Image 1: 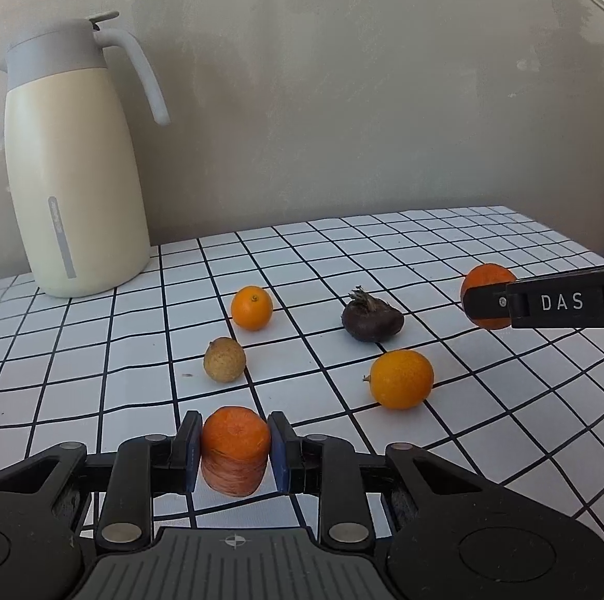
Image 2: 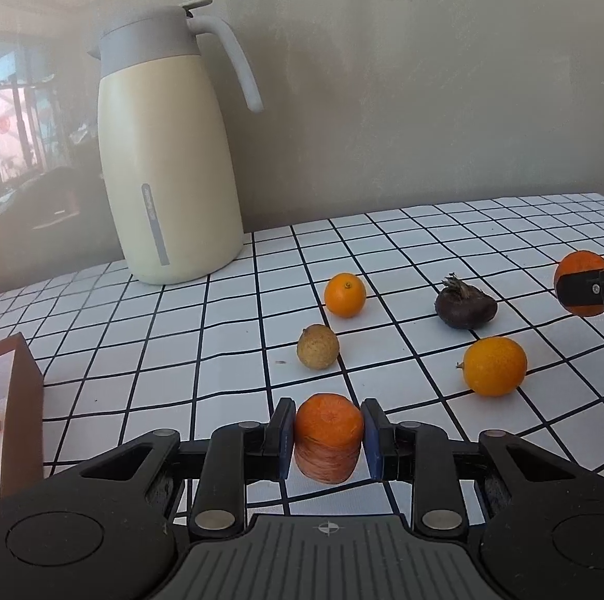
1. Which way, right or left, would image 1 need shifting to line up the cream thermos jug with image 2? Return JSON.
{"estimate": "right"}
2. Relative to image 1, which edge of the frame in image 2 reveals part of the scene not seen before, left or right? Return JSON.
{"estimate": "left"}
